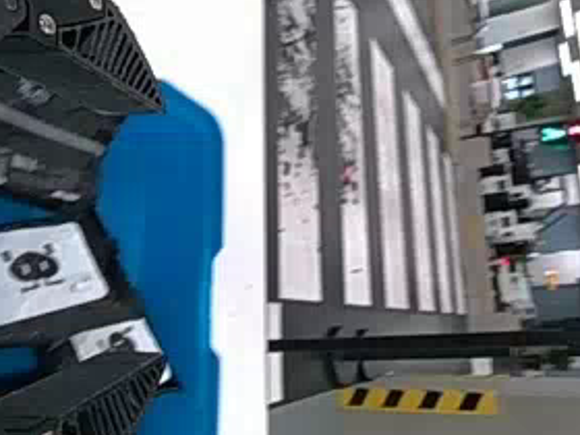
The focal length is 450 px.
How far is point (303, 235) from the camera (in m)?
2.278
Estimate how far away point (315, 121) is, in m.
2.595
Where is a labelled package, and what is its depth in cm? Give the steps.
Location: (40, 288)
Endpoints: (22, 224), (46, 344)
Apparent size = √((46 - 22)² + (344 - 224)²) = 122 px
Physical size ≈ 7.2 cm
Depth = focal length · physical size / apparent size = 450 · 7.2 / 122 = 26.6 cm
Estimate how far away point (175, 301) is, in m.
0.363
